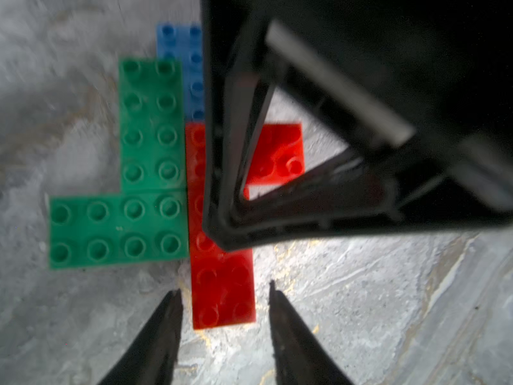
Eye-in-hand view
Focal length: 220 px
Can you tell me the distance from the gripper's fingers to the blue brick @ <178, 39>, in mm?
138
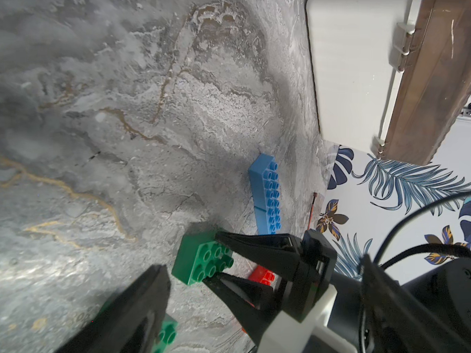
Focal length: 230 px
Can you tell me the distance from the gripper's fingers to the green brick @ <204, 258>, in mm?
126
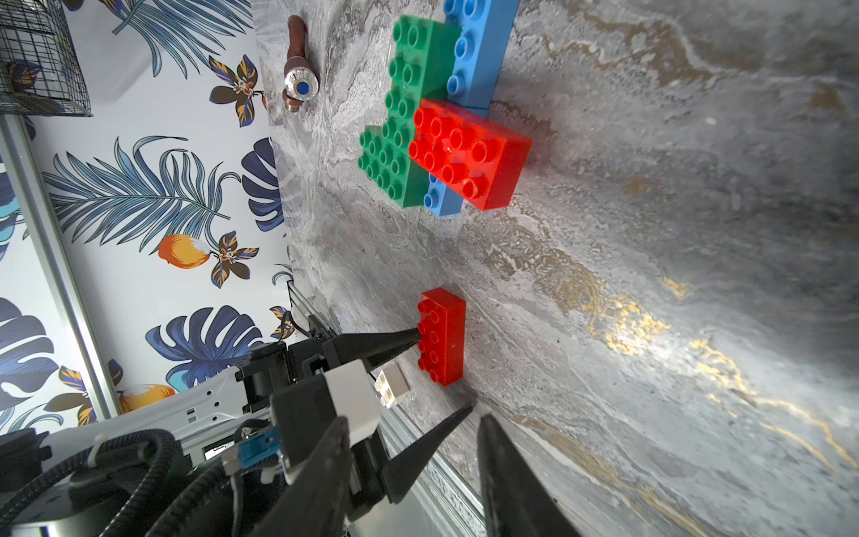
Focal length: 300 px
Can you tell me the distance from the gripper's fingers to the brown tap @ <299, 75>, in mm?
387
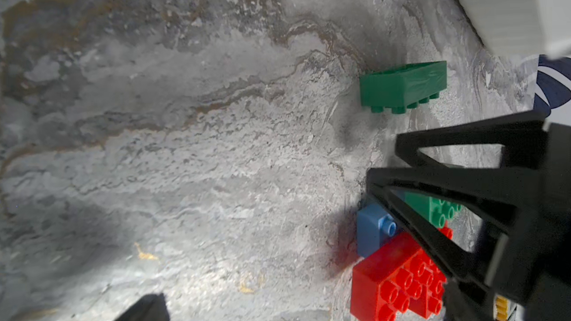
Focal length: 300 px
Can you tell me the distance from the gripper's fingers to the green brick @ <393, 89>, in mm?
133
